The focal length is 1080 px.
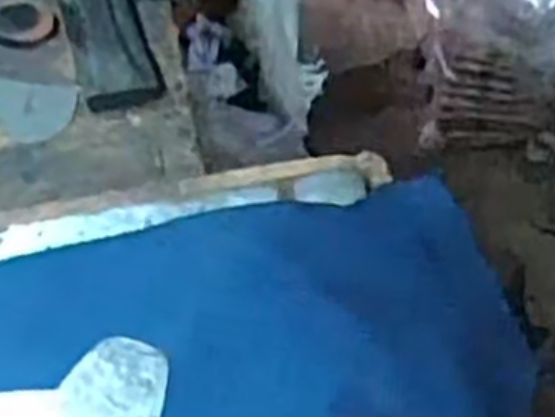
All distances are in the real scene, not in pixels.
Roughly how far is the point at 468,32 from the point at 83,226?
1.319 m

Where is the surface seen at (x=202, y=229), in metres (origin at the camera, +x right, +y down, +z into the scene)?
(-0.044, 0.012, 0.630)

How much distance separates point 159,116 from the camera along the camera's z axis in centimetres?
76.0

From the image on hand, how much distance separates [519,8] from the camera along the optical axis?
1.849 metres

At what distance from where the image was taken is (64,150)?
0.744m

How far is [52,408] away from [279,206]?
175mm

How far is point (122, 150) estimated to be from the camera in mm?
738

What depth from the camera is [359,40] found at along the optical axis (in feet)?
7.362

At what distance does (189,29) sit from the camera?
125.1 cm

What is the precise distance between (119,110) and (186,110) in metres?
0.047

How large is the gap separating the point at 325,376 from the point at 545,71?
1.395 m

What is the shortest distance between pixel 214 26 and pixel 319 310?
0.723 metres

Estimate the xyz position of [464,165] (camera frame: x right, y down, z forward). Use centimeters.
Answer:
(32.7, -7.5, 189.4)

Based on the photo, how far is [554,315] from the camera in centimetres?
179.6

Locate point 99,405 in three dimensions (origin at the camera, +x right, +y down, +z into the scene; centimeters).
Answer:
(-9.3, 10.3, 56.7)

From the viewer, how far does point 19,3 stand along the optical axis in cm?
85.5

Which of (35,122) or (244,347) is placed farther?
(35,122)

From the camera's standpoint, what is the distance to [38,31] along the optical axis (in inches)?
32.61

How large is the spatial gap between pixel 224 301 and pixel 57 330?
9.4 centimetres

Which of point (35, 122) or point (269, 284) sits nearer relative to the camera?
point (269, 284)
